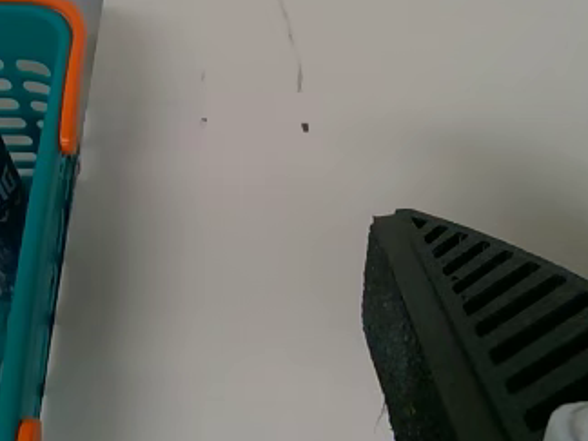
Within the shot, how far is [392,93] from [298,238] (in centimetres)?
11.2

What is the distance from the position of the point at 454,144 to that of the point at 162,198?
166mm

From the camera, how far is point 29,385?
11.25 inches

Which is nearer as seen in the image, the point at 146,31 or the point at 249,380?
the point at 249,380

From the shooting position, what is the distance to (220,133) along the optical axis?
1.324 ft

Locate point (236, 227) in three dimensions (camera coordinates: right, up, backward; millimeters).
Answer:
(-31, -3, -375)

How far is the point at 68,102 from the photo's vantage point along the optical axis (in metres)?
0.330

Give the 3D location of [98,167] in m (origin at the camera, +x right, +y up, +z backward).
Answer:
(-0.110, 0.030, -0.388)

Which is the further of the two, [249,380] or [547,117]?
[547,117]

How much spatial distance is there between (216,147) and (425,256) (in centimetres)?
30.1

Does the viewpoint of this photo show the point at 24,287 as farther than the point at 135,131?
No

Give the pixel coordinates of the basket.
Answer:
[46,271]

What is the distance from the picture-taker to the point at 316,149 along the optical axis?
0.401 meters

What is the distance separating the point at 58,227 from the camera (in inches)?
13.83

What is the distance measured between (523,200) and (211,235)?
0.547 ft

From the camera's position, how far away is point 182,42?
0.435 metres

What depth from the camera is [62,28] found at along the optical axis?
1.193 feet

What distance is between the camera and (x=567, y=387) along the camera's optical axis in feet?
0.274
